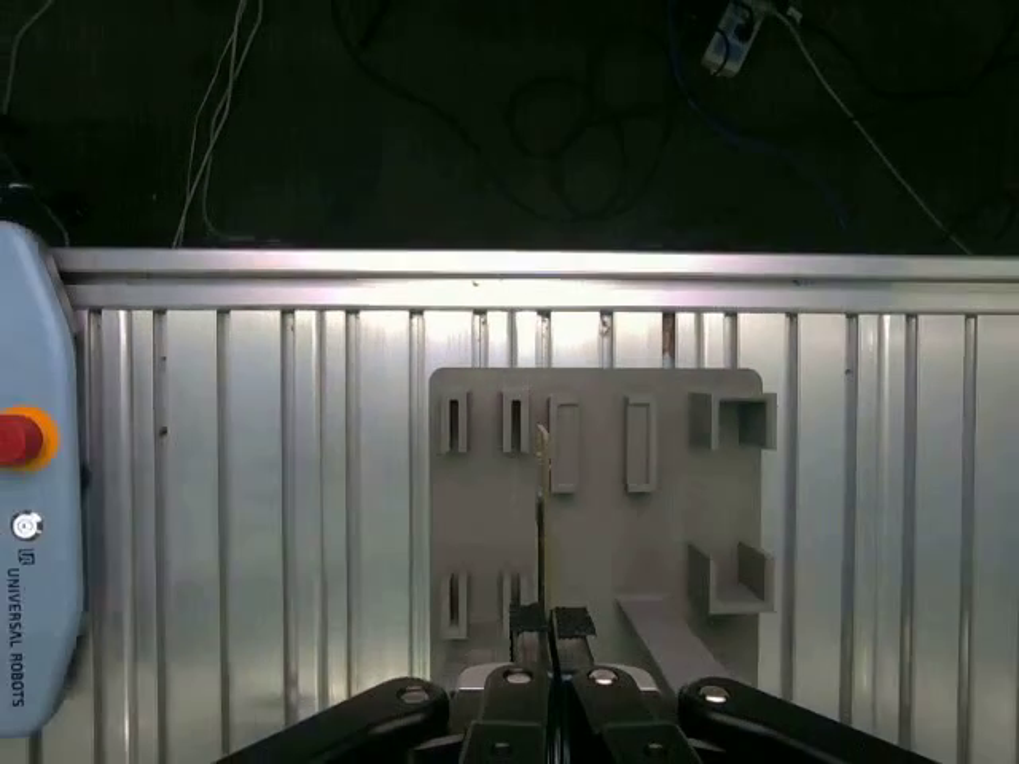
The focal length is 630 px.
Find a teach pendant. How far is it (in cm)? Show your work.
Position in the image: (32, 557)
Opposite edges: (42, 245), (42, 726)
Size in the image = 726 − 245 = 481 px
Real size ≈ 27.9 cm
Depth = focal length × real size / size in the image = 630 × 27.9 / 481 = 36.5 cm
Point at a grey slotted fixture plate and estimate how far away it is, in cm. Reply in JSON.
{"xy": [605, 549], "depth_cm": 39.2}
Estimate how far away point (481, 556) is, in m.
0.39
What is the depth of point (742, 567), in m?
0.39
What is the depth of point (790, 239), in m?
1.24
